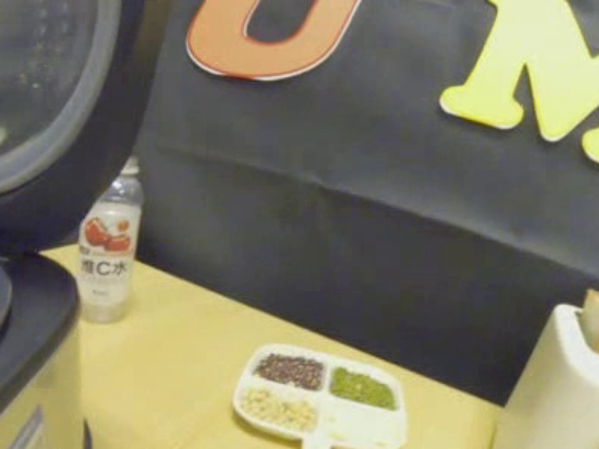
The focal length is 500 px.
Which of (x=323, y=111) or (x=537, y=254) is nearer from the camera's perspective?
(x=537, y=254)

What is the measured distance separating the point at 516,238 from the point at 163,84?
627 millimetres

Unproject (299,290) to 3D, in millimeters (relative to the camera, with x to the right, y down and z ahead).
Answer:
(0, 109, 710)

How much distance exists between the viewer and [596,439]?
246 millimetres

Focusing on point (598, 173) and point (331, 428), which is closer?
point (331, 428)

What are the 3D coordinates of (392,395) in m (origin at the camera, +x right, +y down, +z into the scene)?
(0.092, 0.193, 0.456)

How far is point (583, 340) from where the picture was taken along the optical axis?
31.3cm

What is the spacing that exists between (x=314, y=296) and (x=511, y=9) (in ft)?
1.94

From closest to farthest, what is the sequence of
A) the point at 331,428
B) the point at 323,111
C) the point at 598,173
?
the point at 331,428 < the point at 598,173 < the point at 323,111

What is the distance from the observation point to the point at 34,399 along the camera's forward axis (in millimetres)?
165

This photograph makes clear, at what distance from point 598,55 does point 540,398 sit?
0.59 meters

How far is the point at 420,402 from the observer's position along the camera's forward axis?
0.47 meters

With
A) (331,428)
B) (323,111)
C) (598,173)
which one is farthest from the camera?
(323,111)

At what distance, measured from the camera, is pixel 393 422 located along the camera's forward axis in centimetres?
40.2

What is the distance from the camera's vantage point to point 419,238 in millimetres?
654

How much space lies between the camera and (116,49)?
19.9cm

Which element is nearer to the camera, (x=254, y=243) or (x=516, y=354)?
(x=516, y=354)

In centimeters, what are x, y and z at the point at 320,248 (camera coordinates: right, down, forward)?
(3.0, 3.8, 70.1)

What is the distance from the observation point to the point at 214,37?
76.2cm

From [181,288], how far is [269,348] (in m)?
0.21

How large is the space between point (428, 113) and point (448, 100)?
0.04 m

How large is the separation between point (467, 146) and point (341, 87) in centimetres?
20.6

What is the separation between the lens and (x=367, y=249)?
0.68 meters
